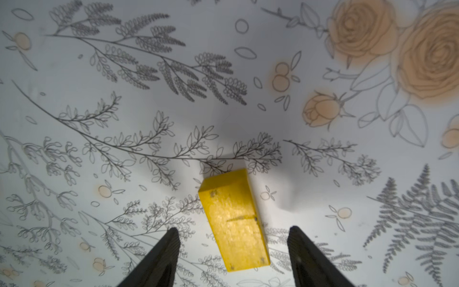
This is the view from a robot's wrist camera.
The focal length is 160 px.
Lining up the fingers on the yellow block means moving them 0.1 centimetres to the left and 1.4 centimetres up.
